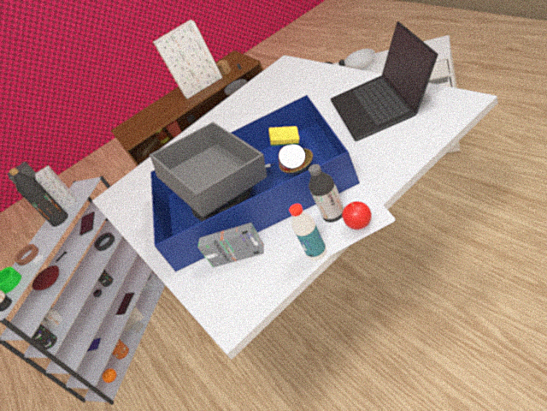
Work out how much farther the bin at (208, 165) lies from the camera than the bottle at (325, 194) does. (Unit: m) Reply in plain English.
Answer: Along the viewing axis, the bin at (208, 165) lies beyond the bottle at (325, 194) by 0.27 m.
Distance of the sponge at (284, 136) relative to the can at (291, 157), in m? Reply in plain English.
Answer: The straight-line distance between the can at (291, 157) and the sponge at (284, 136) is 0.07 m.
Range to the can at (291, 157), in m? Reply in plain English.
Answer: From where the picture was taken, the can at (291, 157) is about 1.49 m away.
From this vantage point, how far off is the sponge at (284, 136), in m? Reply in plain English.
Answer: Seen from the camera, the sponge at (284, 136) lies at a depth of 1.49 m.
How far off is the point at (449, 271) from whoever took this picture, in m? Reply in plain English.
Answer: The point at (449, 271) appears at a camera distance of 2.07 m.
